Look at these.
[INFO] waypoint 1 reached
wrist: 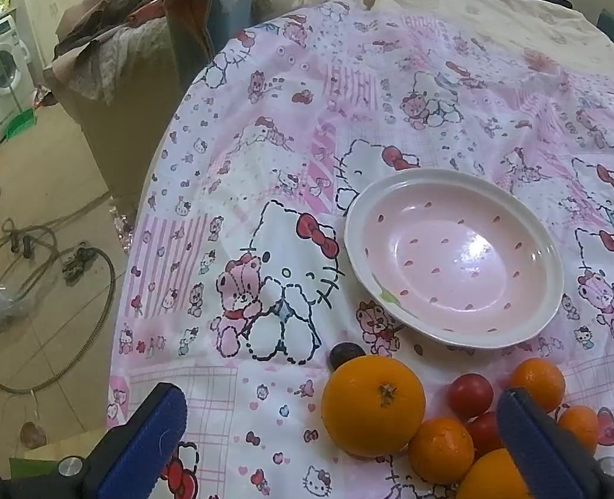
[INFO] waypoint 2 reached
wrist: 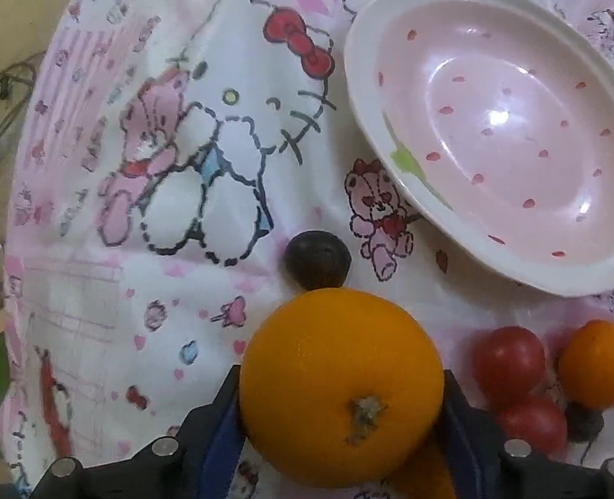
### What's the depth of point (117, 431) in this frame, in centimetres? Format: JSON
{"value_cm": 11.2}

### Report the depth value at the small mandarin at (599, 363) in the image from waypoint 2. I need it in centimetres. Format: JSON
{"value_cm": 11.2}

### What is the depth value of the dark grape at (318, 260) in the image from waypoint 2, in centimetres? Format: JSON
{"value_cm": 13.4}

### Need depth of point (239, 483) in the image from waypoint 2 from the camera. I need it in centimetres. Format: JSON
{"value_cm": 11.3}

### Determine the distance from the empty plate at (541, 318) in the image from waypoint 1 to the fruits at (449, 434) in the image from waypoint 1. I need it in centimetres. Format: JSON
{"value_cm": 13.0}

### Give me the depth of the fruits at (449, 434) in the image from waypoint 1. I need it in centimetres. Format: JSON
{"value_cm": 18.1}

